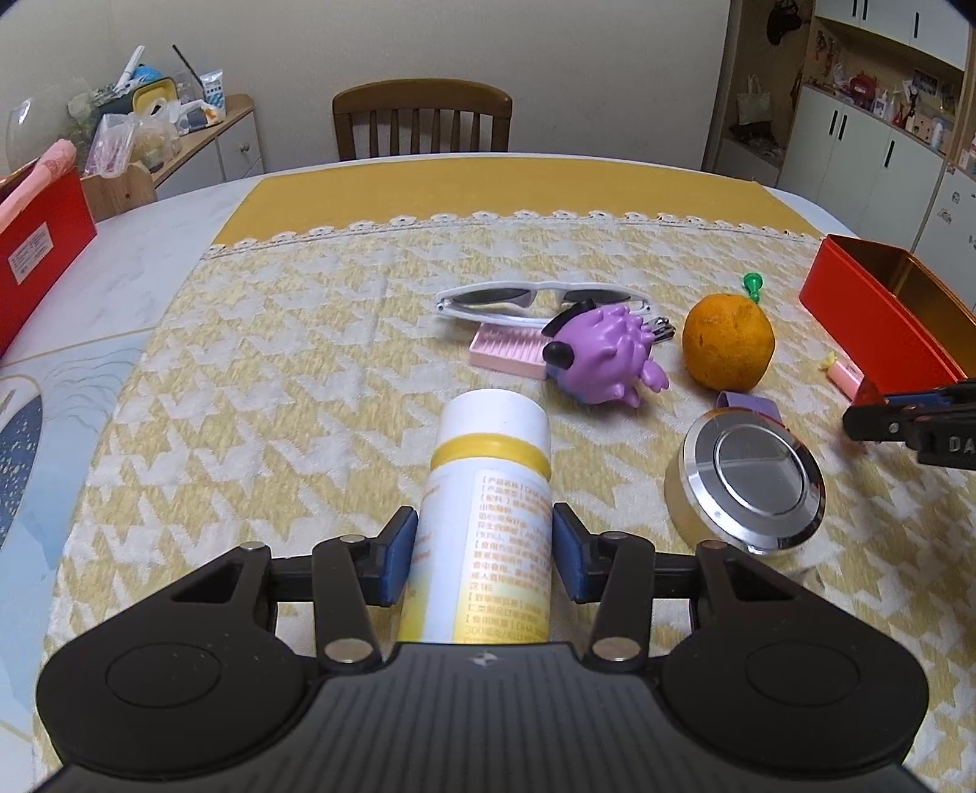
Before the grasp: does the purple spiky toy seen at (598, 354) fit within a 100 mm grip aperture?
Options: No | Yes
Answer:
Yes
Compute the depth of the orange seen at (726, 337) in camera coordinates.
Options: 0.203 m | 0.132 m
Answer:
0.203 m
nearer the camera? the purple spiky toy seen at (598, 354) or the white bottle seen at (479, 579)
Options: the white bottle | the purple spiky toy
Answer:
the white bottle
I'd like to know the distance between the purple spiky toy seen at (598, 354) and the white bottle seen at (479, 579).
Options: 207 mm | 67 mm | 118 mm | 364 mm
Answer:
118 mm
